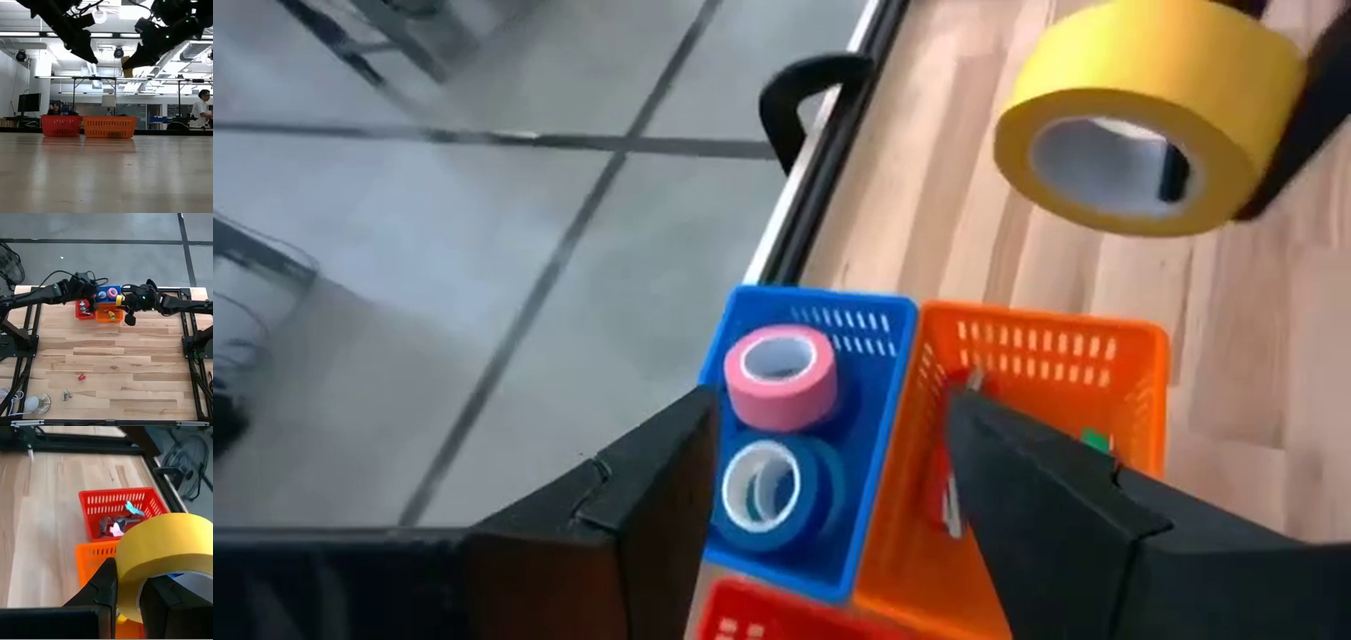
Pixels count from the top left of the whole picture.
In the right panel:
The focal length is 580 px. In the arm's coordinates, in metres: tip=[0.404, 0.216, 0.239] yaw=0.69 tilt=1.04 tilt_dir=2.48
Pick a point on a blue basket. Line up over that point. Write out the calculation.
Blue basket: at (881, 329)
Where the gripper would land: (969, 621)
Error right in the image ≈ -0.018 m
Error up in the image ≈ 0.147 m
Image right, in the arm's axes = (cos(yaw), sin(yaw)) = (cos(0.69), sin(0.69)) = (0.771, 0.637)
Image up, in the arm's axes = (-sin(yaw), cos(yaw)) = (-0.637, 0.771)
Move = error right × image right + error up × image up = -0.018 × (0.771, 0.637) + 0.147 × (-0.637, 0.771) = (-0.108, 0.102) m
Target = tip + move = (0.404, 0.216) + (-0.108, 0.102) = (0.296, 0.318) m
Distance to move = √((-0.108)² + 0.102²) = 0.149 m
Lined up already (within 0.02 m)? 0.149 ≥ 0.02, so no
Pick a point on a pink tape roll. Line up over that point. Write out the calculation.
Pink tape roll: at (783, 371)
Where the gripper would land: (969, 621)
Error right in the image ≈ -0.075 m
Error up in the image ≈ 0.128 m
Image right, in the arm's axes = (cos(yaw), sin(yaw)) = (cos(0.69), sin(0.69)) = (0.771, 0.637)
Image up, in the arm's axes = (-sin(yaw), cos(yaw)) = (-0.637, 0.771)
Move = error right × image right + error up × image up = -0.075 × (0.771, 0.637) + 0.128 × (-0.637, 0.771) = (-0.139, 0.051) m
Target = tip + move = (0.404, 0.216) + (-0.139, 0.051) = (0.265, 0.267) m
Distance to move = √((-0.139)² + 0.051²) = 0.148 m
Lined up already (within 0.02 m)? 0.148 ≥ 0.02, so no
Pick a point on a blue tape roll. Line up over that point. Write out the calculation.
Blue tape roll: at (759, 485)
Where the gripper would land: (969, 621)
Error right in the image ≈ -0.088 m
Error up in the image ≈ 0.063 m
Image right, in the arm's axes = (cos(yaw), sin(yaw)) = (cos(0.69), sin(0.69)) = (0.771, 0.637)
Image up, in the arm's axes = (-sin(yaw), cos(yaw)) = (-0.637, 0.771)
Move = error right × image right + error up × image up = -0.088 × (0.771, 0.637) + 0.063 × (-0.637, 0.771) = (-0.108, -0.007) m
Target = tip + move = (0.404, 0.216) + (-0.108, -0.007) = (0.296, 0.209) m
Distance to move = √((-0.108)² + (-0.007)²) = 0.108 m
Lined up already (within 0.02 m)? 0.108 ≥ 0.02, so no
